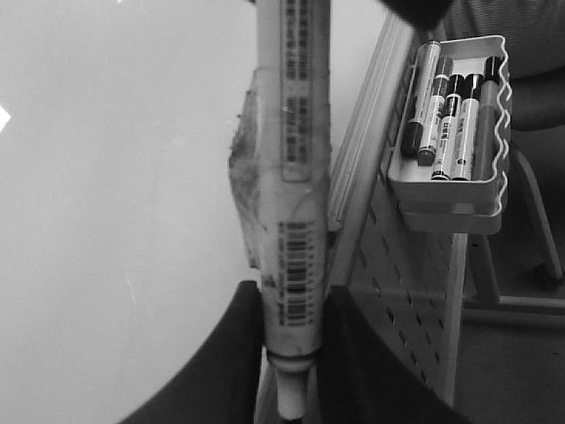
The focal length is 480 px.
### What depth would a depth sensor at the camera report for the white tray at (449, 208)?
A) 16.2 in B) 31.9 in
A

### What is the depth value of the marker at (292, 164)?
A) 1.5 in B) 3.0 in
B

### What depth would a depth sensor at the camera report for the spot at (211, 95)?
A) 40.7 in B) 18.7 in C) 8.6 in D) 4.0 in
C

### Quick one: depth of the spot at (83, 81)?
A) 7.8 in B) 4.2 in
A

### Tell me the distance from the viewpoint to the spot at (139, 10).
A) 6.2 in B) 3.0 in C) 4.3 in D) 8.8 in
D

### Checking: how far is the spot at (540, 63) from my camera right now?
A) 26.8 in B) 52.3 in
A

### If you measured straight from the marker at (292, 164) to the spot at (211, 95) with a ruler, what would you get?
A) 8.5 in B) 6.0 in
B

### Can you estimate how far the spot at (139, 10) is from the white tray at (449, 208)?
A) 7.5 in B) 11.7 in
B

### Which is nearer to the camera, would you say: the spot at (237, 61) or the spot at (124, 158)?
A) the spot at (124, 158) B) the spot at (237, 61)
A

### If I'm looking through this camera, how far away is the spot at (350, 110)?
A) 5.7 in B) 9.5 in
B

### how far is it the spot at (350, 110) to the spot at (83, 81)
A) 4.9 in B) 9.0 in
A

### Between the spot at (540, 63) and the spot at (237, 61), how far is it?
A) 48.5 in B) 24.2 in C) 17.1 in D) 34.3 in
B

